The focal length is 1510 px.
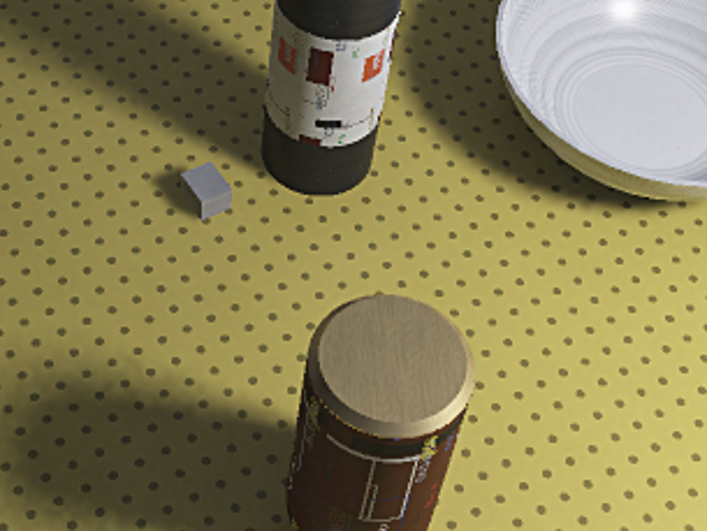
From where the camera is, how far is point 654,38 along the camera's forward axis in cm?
87.4

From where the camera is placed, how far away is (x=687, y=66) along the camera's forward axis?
2.852 feet

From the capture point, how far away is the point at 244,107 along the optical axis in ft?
2.698

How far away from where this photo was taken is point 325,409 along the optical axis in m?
0.580

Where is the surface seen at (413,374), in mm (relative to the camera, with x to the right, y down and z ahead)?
(23, 42, 586)

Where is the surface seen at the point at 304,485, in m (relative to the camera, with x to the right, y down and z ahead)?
(-0.021, 0.092, 0.636)

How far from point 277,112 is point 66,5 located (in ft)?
0.574

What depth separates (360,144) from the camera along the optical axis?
76.9cm

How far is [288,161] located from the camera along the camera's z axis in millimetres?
775

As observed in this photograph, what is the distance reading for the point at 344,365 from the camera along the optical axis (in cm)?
58.5

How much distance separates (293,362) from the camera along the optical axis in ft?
2.389
